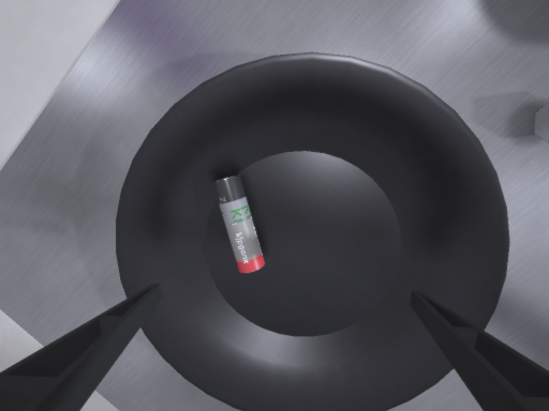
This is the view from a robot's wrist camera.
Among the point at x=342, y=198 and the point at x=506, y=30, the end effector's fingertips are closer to the point at x=342, y=198.
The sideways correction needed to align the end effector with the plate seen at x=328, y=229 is 2.4 centimeters right.
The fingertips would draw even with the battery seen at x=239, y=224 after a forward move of 2.4 centimeters.
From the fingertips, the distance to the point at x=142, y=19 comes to 15.5 centimeters.
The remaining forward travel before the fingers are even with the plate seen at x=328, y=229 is 3.8 centimeters.
